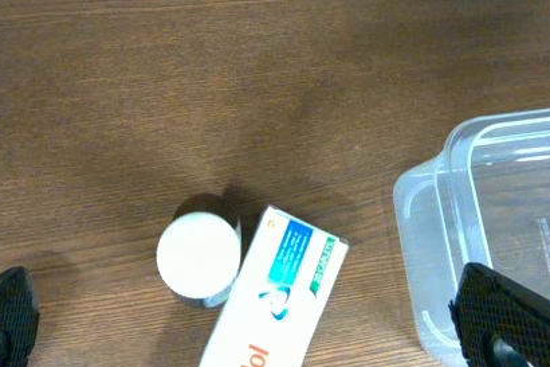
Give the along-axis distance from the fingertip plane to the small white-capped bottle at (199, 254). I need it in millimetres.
49 millimetres
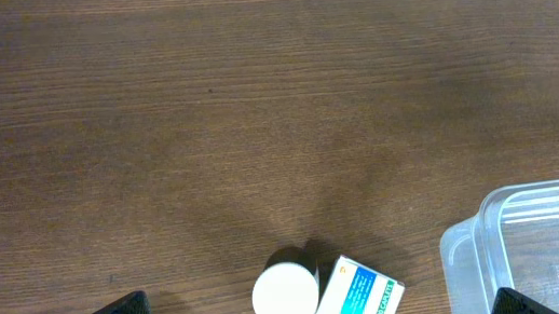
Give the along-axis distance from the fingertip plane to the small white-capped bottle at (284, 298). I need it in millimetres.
47 millimetres
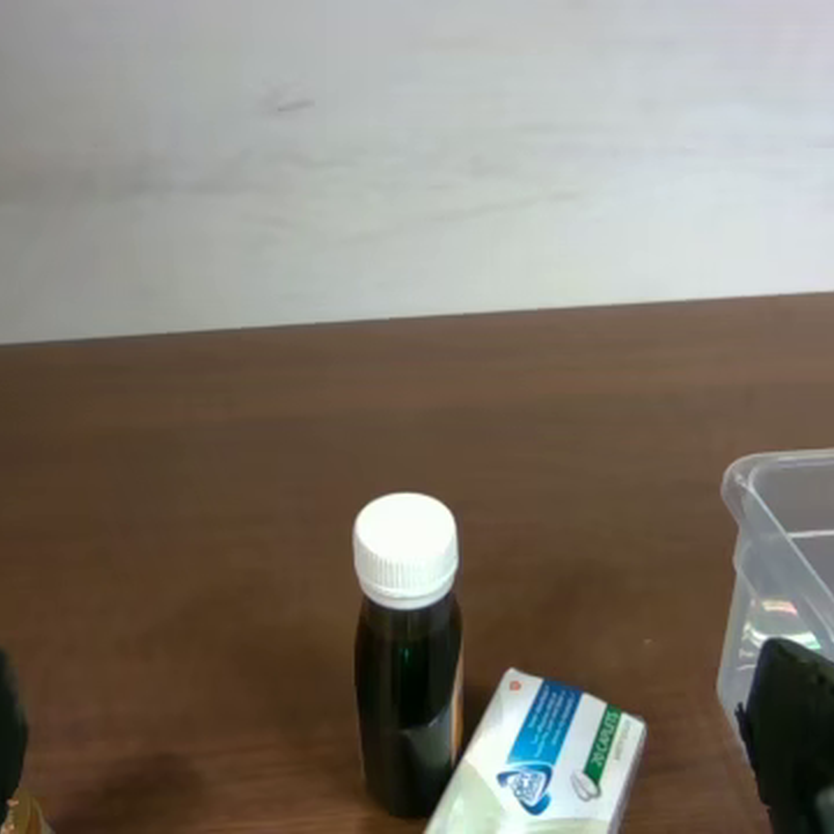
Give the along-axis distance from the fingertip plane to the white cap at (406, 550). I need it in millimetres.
99 millimetres
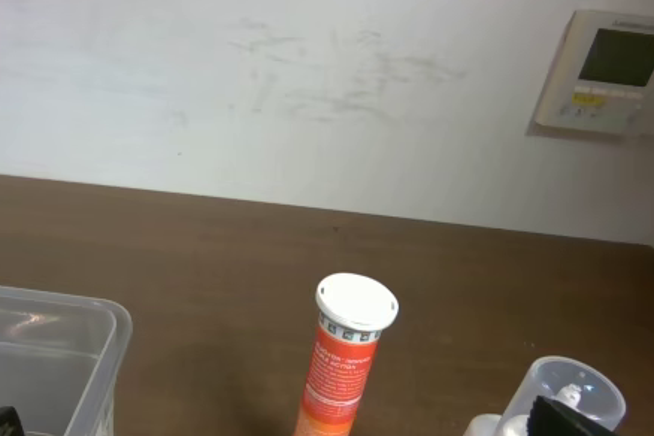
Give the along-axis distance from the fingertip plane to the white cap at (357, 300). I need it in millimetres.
107 millimetres
